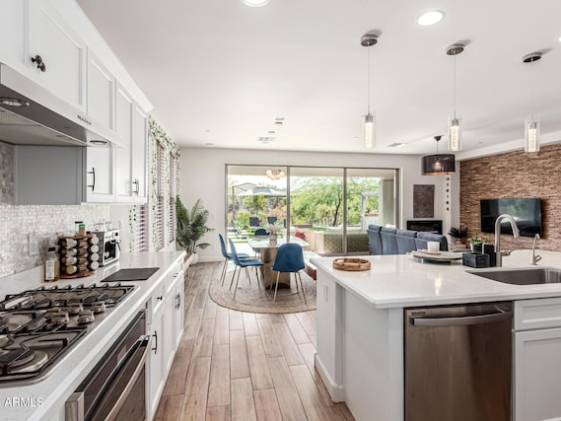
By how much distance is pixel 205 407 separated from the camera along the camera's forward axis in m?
2.09

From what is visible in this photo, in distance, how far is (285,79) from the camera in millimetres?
3271

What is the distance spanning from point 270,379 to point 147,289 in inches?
50.5

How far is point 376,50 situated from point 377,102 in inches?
58.1

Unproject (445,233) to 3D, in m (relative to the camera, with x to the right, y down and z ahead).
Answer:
(4.74, 0.65, 8.66)

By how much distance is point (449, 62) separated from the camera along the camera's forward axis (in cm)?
286

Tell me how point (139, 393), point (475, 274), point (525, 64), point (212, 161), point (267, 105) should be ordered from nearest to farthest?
point (139, 393)
point (475, 274)
point (525, 64)
point (267, 105)
point (212, 161)

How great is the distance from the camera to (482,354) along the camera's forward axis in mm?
1587

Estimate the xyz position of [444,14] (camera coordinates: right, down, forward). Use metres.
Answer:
(1.14, -1.37, 2.10)

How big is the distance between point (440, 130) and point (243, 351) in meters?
5.16

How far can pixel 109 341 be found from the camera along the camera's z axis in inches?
45.6

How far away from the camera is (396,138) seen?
20.7 feet

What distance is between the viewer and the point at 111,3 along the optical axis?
205 centimetres

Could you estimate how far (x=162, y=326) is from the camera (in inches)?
82.4

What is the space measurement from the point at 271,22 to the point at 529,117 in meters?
4.69

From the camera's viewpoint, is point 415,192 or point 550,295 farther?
point 415,192

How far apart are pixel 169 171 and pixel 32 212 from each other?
4224 millimetres

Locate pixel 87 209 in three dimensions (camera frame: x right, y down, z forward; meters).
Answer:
(-1.60, -0.01, 2.59)

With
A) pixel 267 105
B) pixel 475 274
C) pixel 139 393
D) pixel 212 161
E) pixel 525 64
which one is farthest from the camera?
pixel 212 161

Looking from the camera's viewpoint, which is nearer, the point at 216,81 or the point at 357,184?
the point at 216,81

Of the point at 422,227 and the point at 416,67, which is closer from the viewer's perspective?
the point at 416,67

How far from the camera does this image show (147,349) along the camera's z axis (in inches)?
64.3

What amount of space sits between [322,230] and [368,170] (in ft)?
6.93
